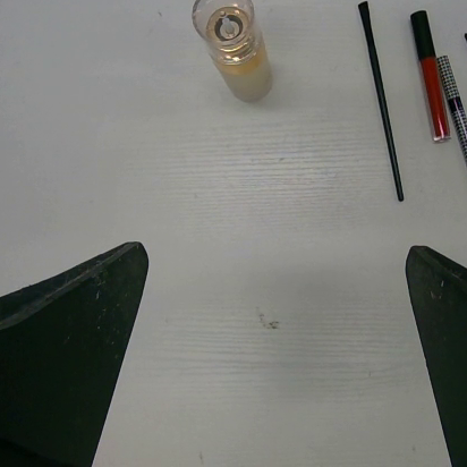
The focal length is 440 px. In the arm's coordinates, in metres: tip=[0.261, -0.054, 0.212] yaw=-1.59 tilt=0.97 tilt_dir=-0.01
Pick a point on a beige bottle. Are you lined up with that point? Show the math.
Beige bottle: pixel (222, 16)
Spot straight below the gripper: (288, 246)
Offset right in the image ~ -0.035 m
Offset up in the image ~ 0.129 m
Image right, in the arm's axes = (cos(yaw), sin(yaw)) = (cos(-1.59), sin(-1.59)) = (-0.019, -1.000)
Image up, in the arm's axes = (-sin(yaw), cos(yaw)) = (1.000, -0.019)
Move = offset right * image right + offset up * image up = -0.035 * (-0.019, -1.000) + 0.129 * (1.000, -0.019) = (0.130, 0.033) m
Goal = tip + move = (0.261, -0.054) + (0.130, 0.033) = (0.391, -0.021) m
Length of the move = sqrt(0.130**2 + 0.033**2) = 0.134 m
Lined up (within 0.02 m)? 0.134 >= 0.02, so no
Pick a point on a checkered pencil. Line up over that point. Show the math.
Checkered pencil: pixel (444, 67)
Spot straight below the gripper: (288, 246)
Offset right in the image ~ 0.123 m
Offset up in the image ~ 0.141 m
Image right, in the arm's axes = (cos(yaw), sin(yaw)) = (cos(-1.59), sin(-1.59)) = (-0.019, -1.000)
Image up, in the arm's axes = (-sin(yaw), cos(yaw)) = (1.000, -0.019)
Move = offset right * image right + offset up * image up = 0.123 * (-0.019, -1.000) + 0.141 * (1.000, -0.019) = (0.139, -0.126) m
Goal = tip + move = (0.261, -0.054) + (0.139, -0.126) = (0.400, -0.180) m
Length of the move = sqrt(0.139**2 + (-0.126)**2) = 0.188 m
Lined up before the move (within 0.02 m)? 0.188 >= 0.02, so no
